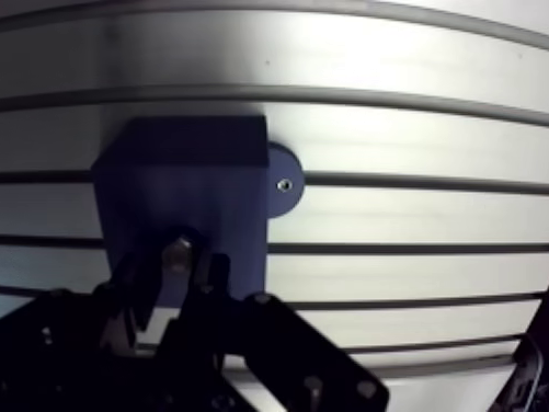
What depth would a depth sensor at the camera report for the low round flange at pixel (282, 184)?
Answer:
From where the picture was taken, the low round flange at pixel (282, 184) is about 0.24 meters away.
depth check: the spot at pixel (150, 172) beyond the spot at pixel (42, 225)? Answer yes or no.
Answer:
no
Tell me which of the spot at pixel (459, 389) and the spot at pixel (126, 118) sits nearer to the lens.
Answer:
Looking at the spot at pixel (459, 389) and the spot at pixel (126, 118), what sits nearer the lens is the spot at pixel (126, 118).
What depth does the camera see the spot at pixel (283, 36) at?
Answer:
In this image, the depth of the spot at pixel (283, 36) is roughly 0.20 meters.
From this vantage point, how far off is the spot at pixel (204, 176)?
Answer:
The spot at pixel (204, 176) appears at a camera distance of 0.16 meters.
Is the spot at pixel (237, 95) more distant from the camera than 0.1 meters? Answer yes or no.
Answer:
yes
